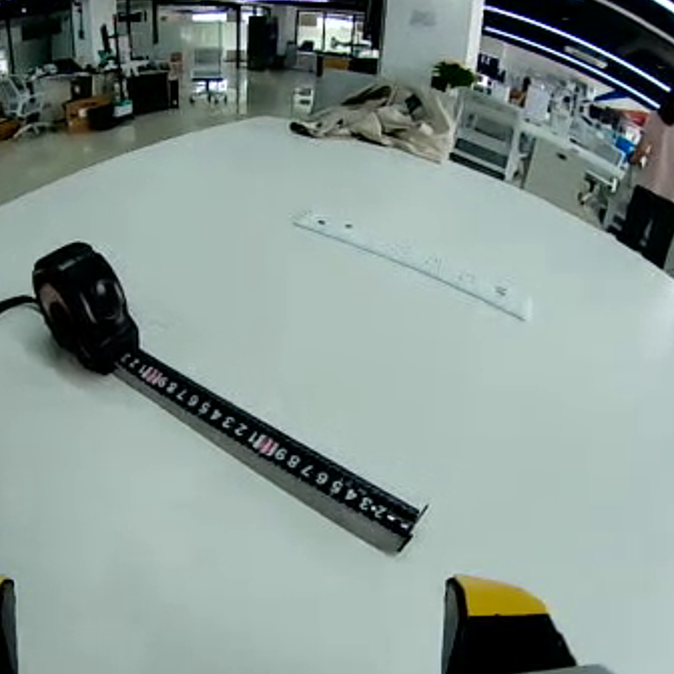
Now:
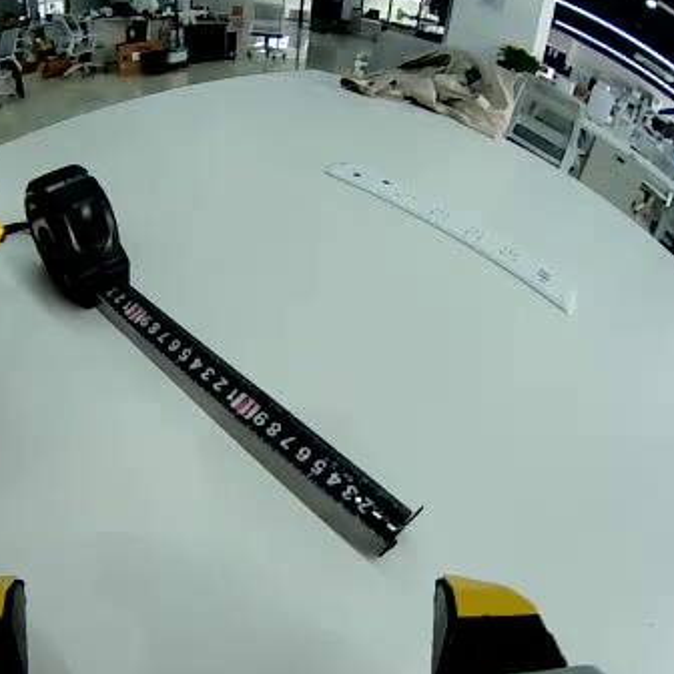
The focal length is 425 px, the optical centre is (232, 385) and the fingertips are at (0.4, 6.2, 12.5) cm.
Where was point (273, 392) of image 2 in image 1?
[286, 429]
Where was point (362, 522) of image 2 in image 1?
[379, 525]
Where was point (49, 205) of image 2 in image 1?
[63, 283]
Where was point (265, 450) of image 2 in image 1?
[290, 480]
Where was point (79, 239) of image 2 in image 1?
[95, 313]
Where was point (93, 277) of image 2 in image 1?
[109, 346]
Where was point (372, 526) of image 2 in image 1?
[389, 527]
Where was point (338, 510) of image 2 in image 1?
[357, 519]
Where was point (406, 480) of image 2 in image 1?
[408, 487]
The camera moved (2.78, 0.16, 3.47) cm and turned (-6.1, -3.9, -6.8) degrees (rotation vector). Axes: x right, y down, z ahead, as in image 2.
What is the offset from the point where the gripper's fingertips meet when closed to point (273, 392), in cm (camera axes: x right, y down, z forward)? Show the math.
Match in image 1: (286, 429)
Lens distortion: small
Corrected for the turn = (286, 429) rotated by (6.1, 3.9, 6.8) degrees = (312, 392)
Shift in x = 312 - 273 = 39 px
Pixels from centre = 312 - 232 = 80 px
Depth = (focal length × move right - pixels from centre × move ahead) / shift = (425 × 2.78 - 80 × 3.47) / 39 = (1181.5 - 277.6) / 39 = 903.9 / 39 = 23.2 cm
Right of the camera = (x - centre x) × depth / focal length = (273 - 232) × 23.2 / 425 = 2.2 cm
Down from the camera = (y - centre y) × depth / focal length = (392 - 385) × 23.2 / 425 = 0.4 cm
Offset = (right, down, depth) - fingertips = (2.2, 0.4, 23.2) - (0.4, 6.2, 12.5) = (1.8, -5.8, 10.7) cm
If I closed now, would that point be between the fingertips? no
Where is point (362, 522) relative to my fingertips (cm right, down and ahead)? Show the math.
Match in image 1: (379, 525)
Lens distortion: too large to triangulate
Depth by eye ≈ 18.0 cm
Right of the camera ≈ 5.9 cm
Down from the camera ≈ 6.2 cm
Offset = (right, down, depth) - fingertips = (5.9, 6.2, 18.0) - (0.4, 6.2, 12.5) = (5.5, 0.0, 5.5) cm
If I closed now, would that point be between the fingertips? no
